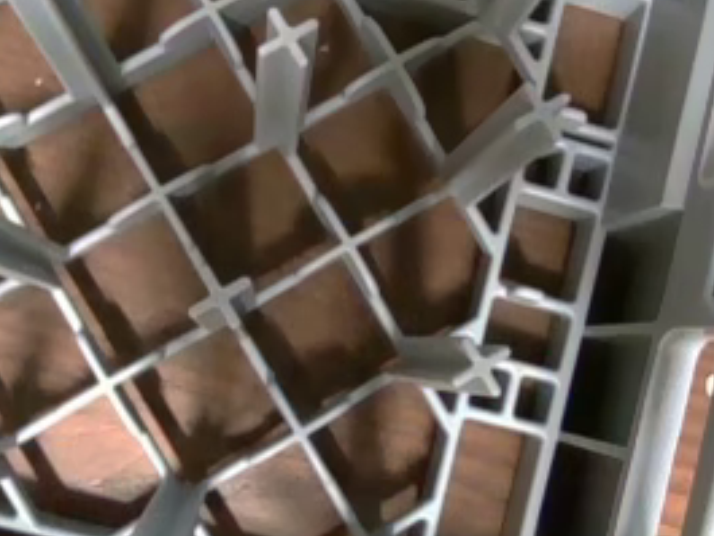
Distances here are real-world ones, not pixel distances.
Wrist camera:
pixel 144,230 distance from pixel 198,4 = 6.6 centimeters
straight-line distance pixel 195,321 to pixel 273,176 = 4.9 centimeters
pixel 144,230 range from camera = 25.7 centimeters
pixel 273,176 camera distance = 26.1 centimeters
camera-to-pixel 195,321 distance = 25.4 centimeters
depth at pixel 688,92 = 22.6 centimeters
